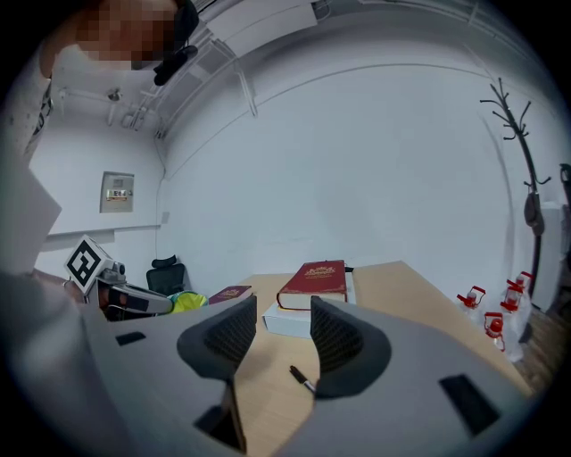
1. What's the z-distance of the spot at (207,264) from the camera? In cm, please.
Approximately 122.3 cm.
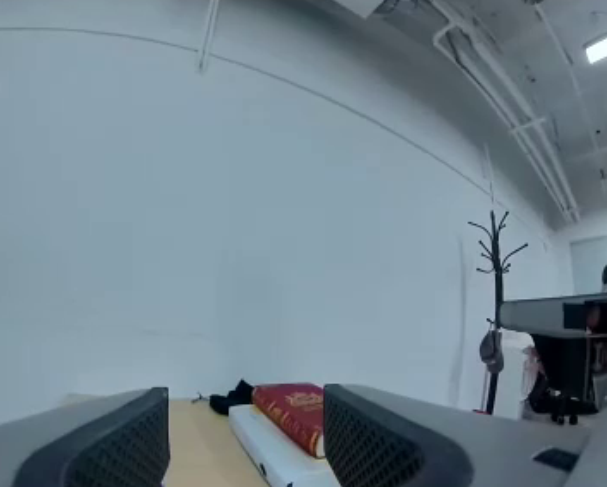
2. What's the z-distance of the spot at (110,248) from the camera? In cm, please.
Approximately 64.0 cm.
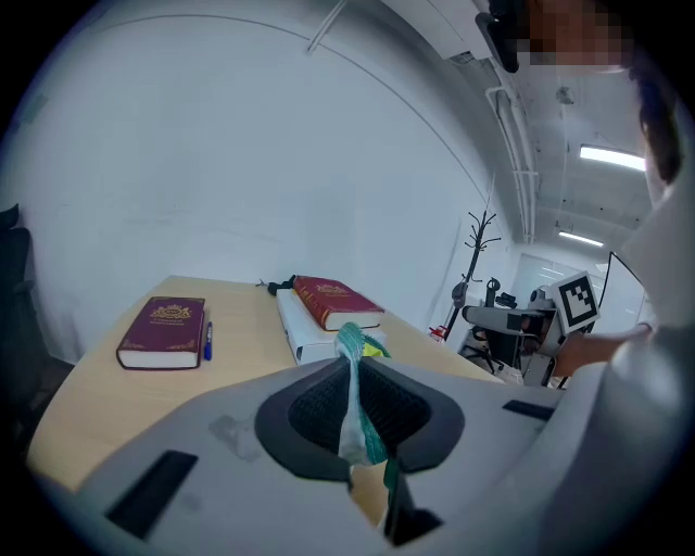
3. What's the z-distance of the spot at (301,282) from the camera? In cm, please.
Approximately 49.1 cm.
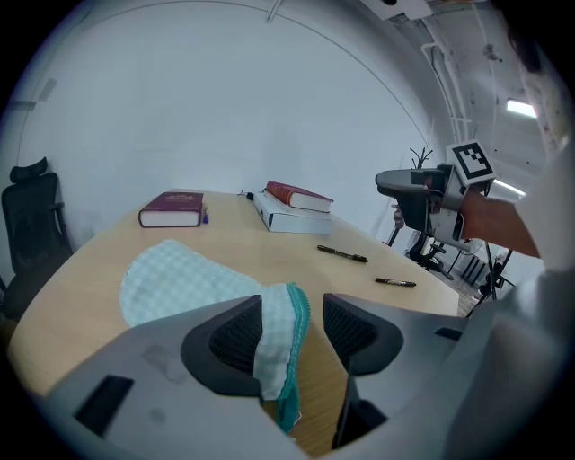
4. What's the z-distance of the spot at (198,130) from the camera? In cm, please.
Approximately 54.7 cm.
